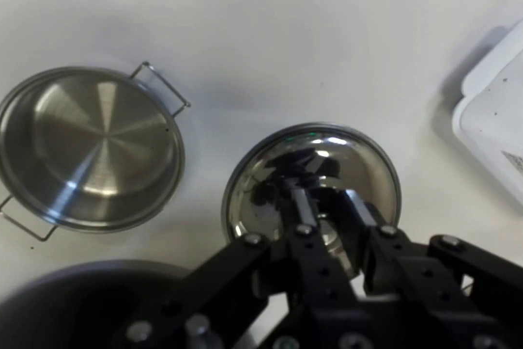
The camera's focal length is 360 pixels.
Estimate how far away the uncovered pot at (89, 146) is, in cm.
22.5
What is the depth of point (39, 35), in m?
0.205
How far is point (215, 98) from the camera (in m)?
0.235
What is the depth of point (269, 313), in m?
0.324
